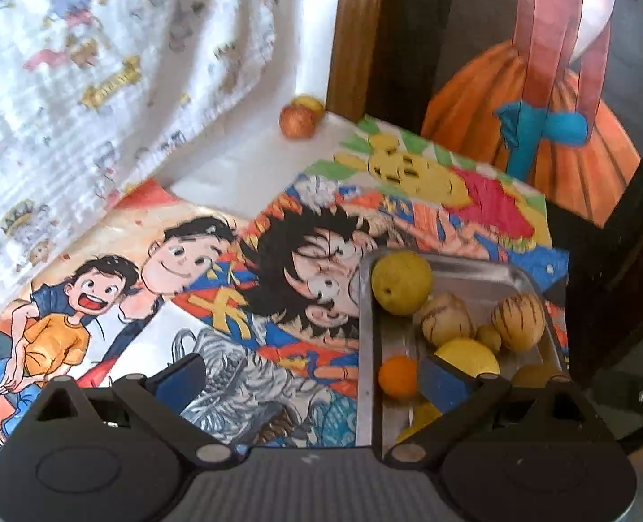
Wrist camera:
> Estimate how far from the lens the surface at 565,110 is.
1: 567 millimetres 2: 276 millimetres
1
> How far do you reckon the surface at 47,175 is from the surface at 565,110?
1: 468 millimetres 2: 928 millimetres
2
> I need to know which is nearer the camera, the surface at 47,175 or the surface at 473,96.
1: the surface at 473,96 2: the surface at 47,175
2
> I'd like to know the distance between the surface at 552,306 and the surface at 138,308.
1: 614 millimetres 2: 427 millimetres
2
